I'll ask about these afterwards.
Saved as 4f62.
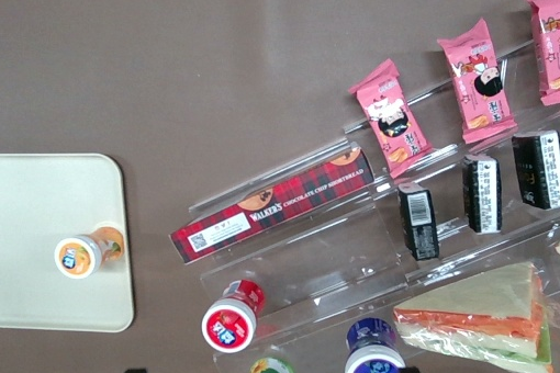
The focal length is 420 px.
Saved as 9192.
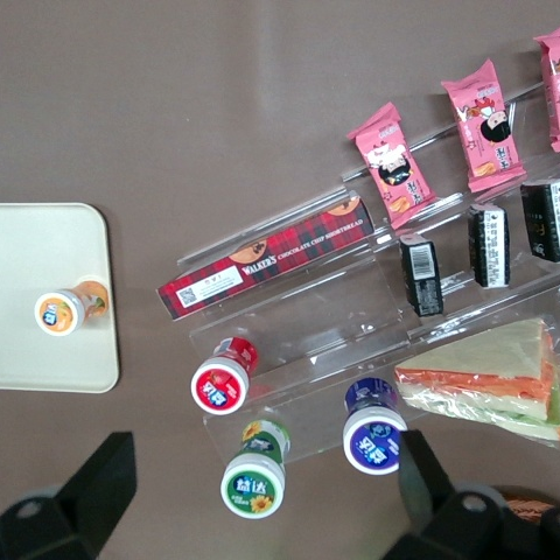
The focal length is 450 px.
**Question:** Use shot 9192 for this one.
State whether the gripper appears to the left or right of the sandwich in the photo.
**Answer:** left

